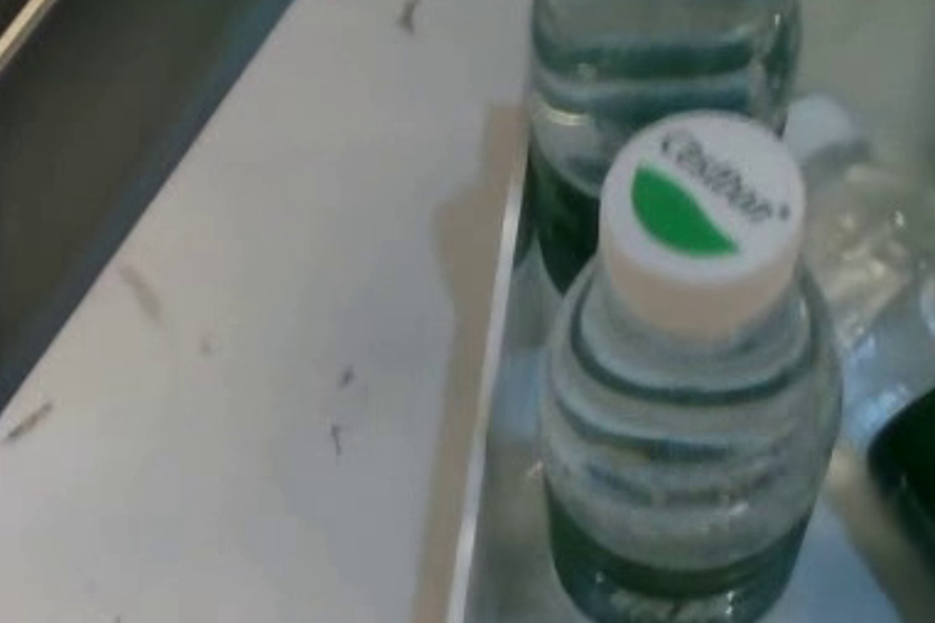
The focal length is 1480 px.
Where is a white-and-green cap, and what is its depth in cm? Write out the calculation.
Position in the image: (705, 194)
Opposite edges: (703, 114), (703, 339)
Size in the image = 339 - 114 = 225 px
Real size ≈ 3.6 cm
Distance from the camera = focal length * real size / size in the image = 1480 * 3.6 / 225 = 23.7 cm
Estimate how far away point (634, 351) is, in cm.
25.3
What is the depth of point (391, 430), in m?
0.438
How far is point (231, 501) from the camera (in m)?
0.438
